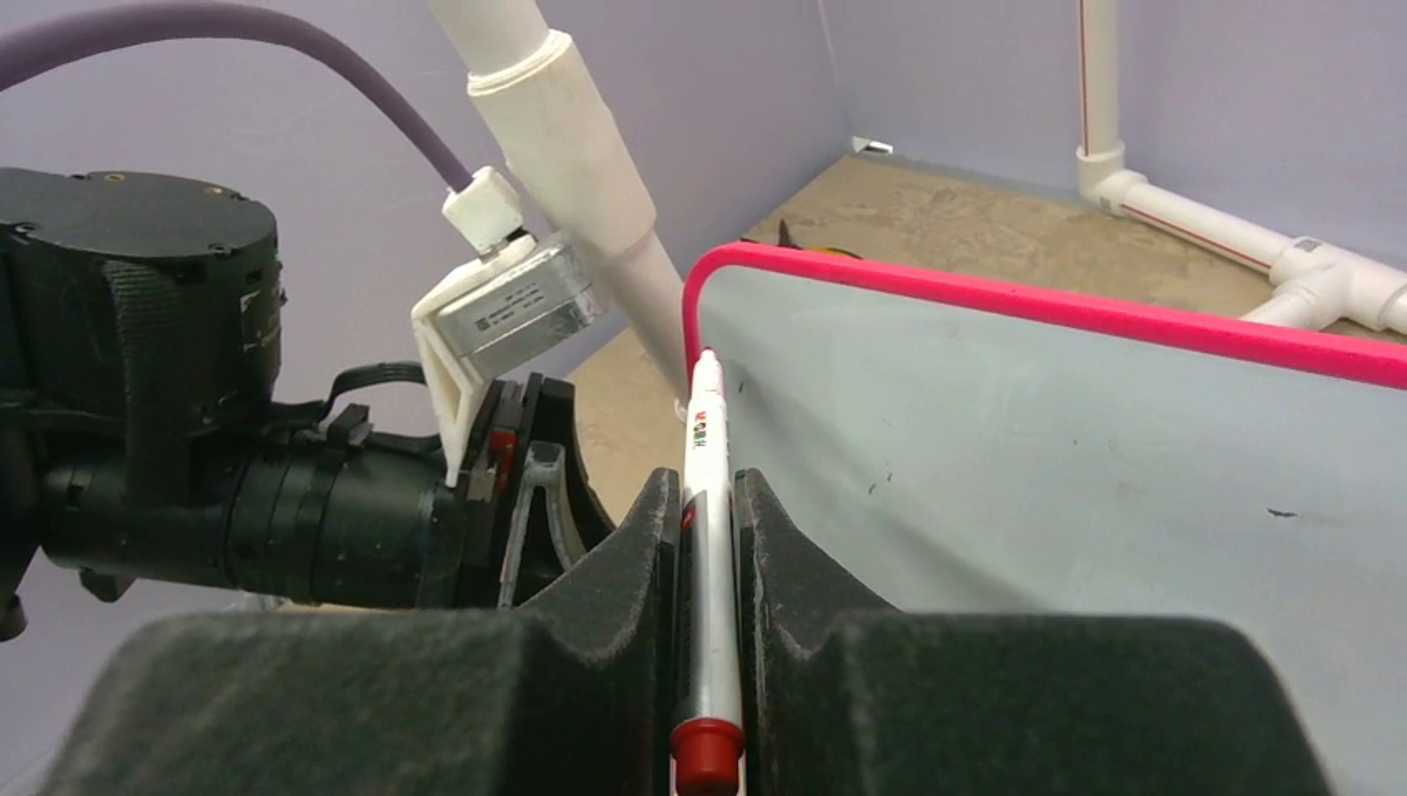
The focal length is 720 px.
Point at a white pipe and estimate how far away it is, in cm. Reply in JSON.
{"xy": [535, 95], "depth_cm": 19.6}
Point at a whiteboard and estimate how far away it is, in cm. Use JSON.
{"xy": [1027, 465], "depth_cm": 17.2}
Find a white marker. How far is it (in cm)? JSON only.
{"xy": [710, 513], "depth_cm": 12.8}
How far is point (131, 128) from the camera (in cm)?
44.1
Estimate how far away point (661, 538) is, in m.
0.105
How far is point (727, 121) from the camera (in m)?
0.704
